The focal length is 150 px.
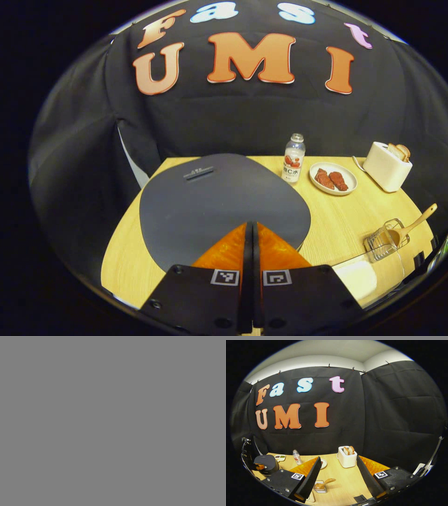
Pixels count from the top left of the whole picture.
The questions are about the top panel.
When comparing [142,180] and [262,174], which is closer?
[262,174]

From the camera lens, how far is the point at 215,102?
0.609 metres

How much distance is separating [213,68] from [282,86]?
30.8 centimetres

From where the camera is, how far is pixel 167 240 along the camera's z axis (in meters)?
0.149

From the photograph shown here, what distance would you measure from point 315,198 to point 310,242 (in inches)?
7.23

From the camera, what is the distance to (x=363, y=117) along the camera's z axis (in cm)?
46.2

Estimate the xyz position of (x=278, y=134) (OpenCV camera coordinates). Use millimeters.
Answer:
(250, -182, 647)

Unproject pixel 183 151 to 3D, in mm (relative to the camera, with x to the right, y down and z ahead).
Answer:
(-237, -104, 834)

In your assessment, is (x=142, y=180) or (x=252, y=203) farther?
(x=142, y=180)

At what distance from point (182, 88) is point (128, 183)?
0.778 m

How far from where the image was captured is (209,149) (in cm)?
77.9

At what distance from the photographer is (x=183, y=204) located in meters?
0.195

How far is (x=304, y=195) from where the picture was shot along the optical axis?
43.0 centimetres

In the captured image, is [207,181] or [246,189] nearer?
[246,189]

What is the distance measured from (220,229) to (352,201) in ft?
1.548

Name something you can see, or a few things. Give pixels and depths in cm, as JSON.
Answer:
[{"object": "rice cooker", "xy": [224, 205], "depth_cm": 18.5}, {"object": "bottle", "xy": [294, 158], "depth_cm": 41.4}]

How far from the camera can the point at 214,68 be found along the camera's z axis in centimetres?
49.9

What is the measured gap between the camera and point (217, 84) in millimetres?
552
